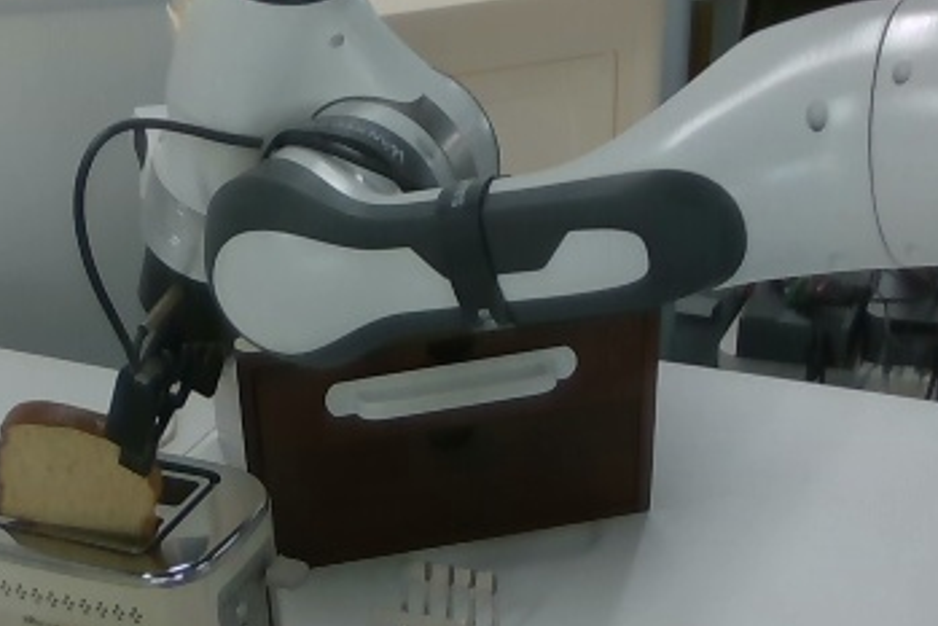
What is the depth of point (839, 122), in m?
0.650
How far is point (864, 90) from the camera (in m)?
0.645
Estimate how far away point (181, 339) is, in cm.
95.6
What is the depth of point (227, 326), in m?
0.950
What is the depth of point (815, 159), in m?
0.657
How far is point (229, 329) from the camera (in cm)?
95.2
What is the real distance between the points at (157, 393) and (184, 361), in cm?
3.5
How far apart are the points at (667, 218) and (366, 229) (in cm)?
13.4
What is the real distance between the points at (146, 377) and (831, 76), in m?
0.432
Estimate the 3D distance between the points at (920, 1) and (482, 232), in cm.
19.5
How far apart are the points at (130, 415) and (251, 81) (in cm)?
23.7
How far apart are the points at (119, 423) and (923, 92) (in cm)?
50.6
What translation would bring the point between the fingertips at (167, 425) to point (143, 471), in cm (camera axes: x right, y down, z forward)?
-1.3, 3.1, -3.2
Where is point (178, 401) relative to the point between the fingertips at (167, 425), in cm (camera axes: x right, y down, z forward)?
1.2, -1.0, -7.7
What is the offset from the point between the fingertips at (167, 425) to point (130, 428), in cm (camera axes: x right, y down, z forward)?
-1.7, 0.6, -8.1
